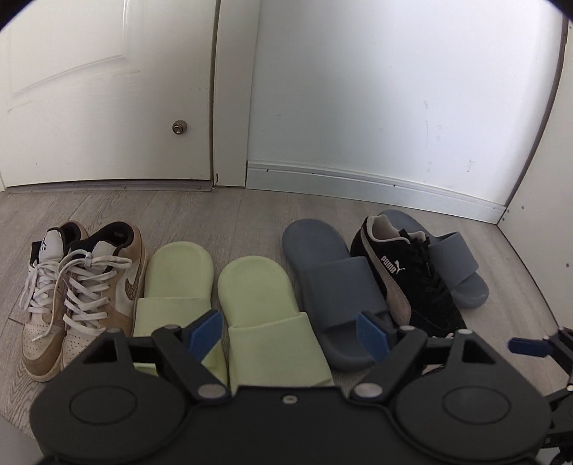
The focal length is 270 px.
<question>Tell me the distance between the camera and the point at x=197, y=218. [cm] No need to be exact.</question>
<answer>around 48 cm</answer>
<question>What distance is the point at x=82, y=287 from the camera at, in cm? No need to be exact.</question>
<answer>around 26 cm</answer>
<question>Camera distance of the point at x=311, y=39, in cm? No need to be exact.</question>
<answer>around 35 cm</answer>
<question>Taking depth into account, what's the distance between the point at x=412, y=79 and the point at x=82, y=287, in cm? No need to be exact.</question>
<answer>around 66 cm</answer>
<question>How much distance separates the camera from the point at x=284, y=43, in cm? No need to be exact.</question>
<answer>around 35 cm</answer>
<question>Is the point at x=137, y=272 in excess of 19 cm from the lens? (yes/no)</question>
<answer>yes</answer>
